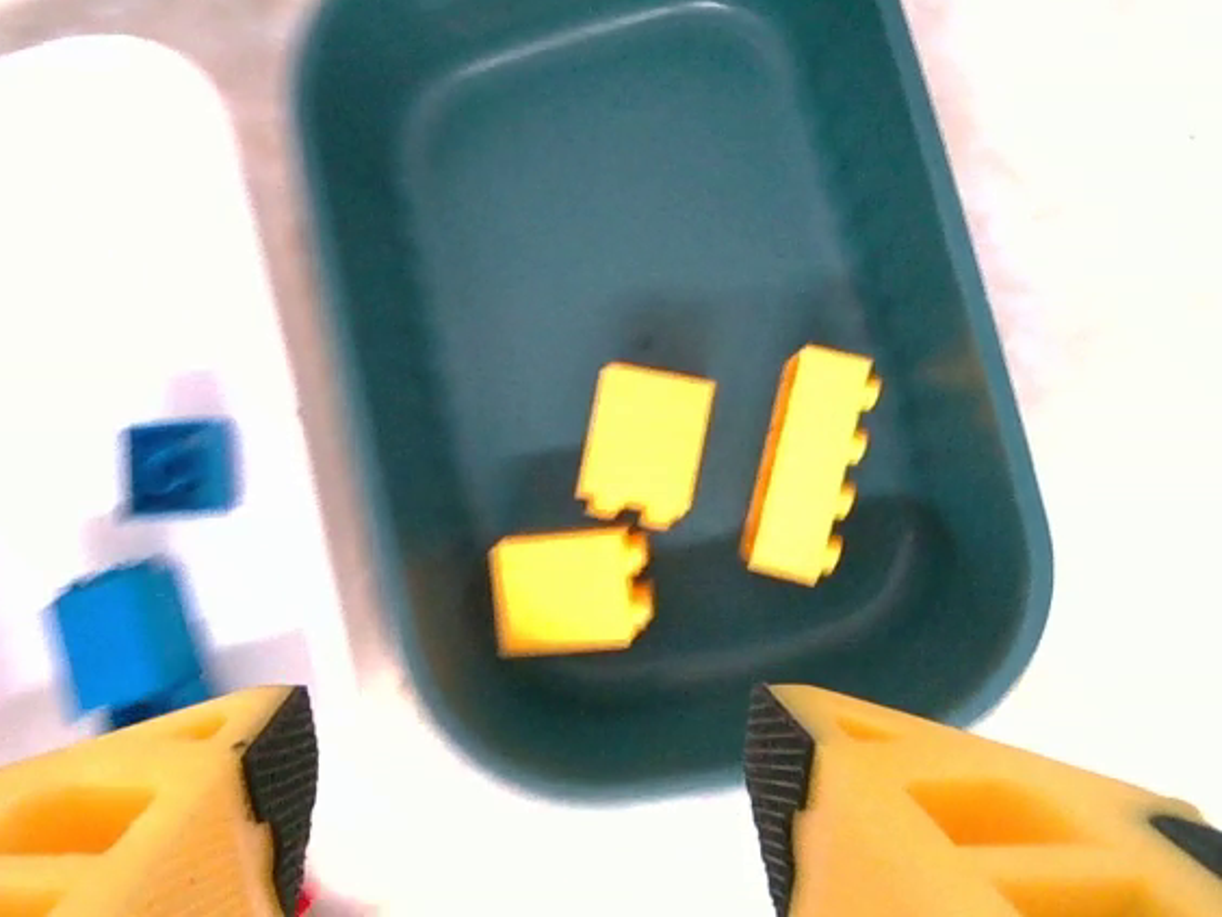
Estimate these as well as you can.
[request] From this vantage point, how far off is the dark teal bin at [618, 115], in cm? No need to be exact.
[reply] 29 centimeters.
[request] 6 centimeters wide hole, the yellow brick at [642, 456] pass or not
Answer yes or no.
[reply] Yes.
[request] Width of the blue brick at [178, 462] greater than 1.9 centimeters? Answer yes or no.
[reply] Yes.
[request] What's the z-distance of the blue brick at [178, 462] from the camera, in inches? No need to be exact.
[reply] 11 inches.
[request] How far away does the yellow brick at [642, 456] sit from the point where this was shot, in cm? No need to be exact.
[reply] 25 centimeters.
